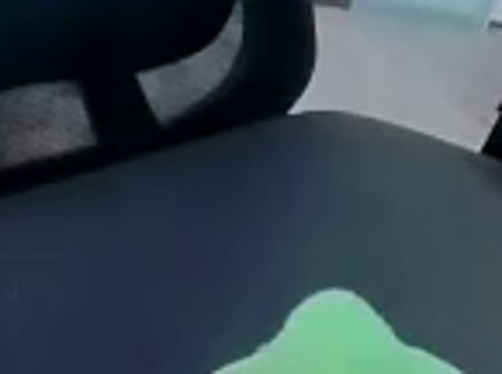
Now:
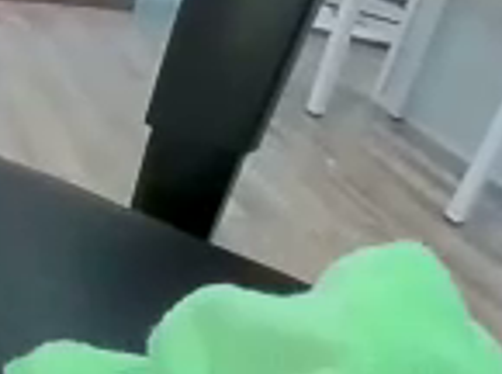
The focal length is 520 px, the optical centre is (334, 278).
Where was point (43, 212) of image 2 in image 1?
[445, 156]
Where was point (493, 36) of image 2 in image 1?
out of view
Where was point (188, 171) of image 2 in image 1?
out of view
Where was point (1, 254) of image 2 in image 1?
[436, 174]
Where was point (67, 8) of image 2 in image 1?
hidden
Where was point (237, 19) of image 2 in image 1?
out of view
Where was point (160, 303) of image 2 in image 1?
out of view
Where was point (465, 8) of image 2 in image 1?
out of view
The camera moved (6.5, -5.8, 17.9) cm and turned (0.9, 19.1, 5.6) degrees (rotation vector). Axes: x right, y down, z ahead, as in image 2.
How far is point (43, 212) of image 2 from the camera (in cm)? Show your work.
In image 1: (445, 156)
Lens distortion: too large to triangulate
Depth ≈ 19.6 cm
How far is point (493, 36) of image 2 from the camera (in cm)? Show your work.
In image 1: out of view, so can't triangulate
Depth ≈ 188.0 cm
